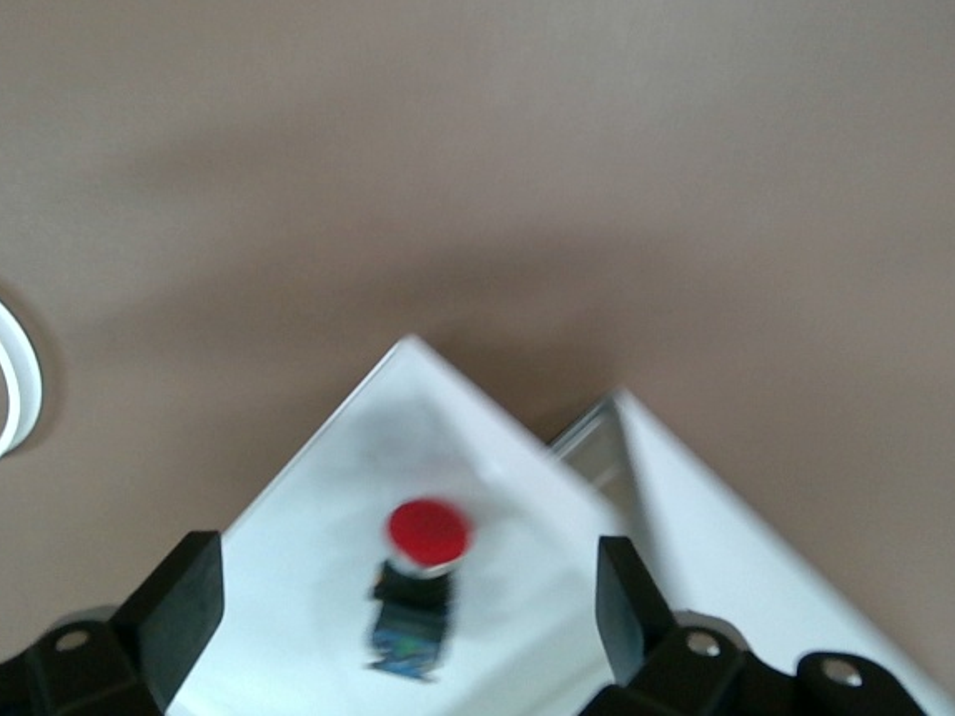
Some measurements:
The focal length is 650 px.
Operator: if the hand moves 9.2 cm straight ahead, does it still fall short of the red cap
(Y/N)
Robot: Y
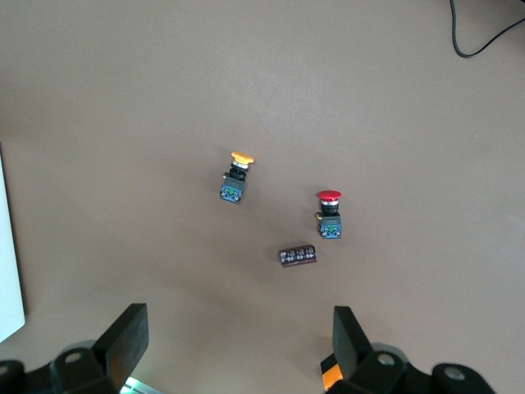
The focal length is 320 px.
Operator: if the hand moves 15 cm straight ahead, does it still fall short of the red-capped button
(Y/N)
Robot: Y
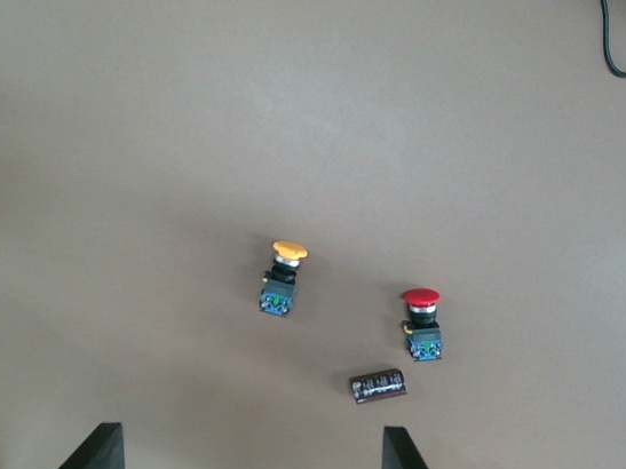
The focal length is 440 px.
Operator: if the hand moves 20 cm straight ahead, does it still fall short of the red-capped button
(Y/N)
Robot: Y
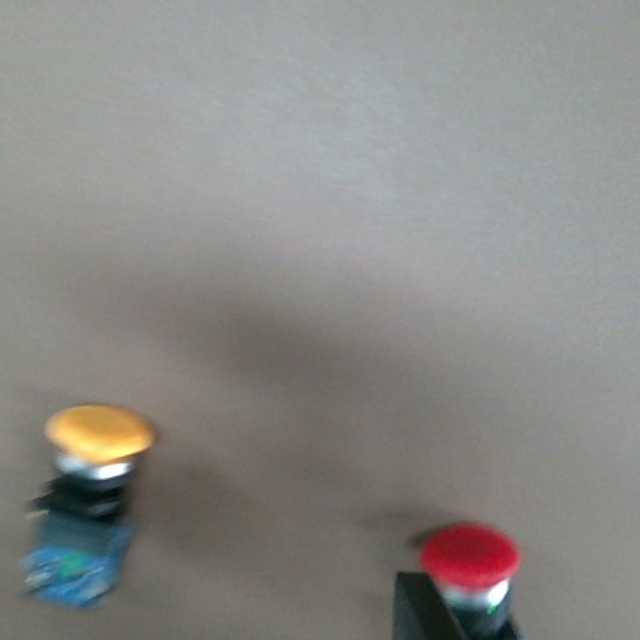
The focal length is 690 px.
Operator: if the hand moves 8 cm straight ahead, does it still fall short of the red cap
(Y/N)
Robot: Y
